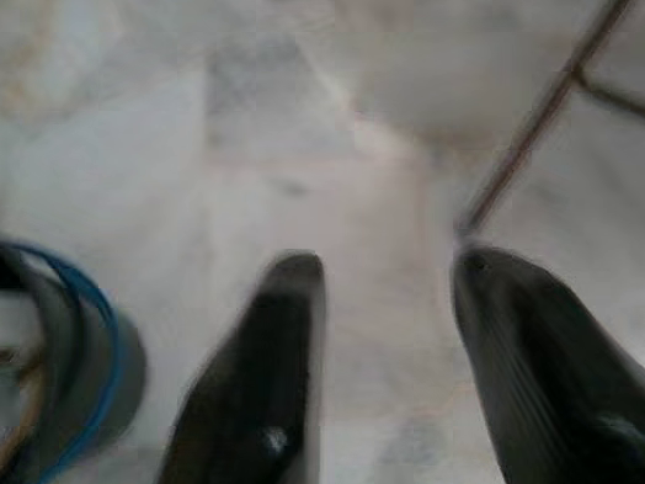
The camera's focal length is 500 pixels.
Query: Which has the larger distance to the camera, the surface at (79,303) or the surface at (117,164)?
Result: the surface at (117,164)
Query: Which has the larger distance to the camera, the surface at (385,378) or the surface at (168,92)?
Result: the surface at (168,92)
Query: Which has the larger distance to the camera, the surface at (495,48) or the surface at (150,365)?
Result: the surface at (495,48)
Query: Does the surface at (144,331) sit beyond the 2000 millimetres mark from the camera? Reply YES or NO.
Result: NO
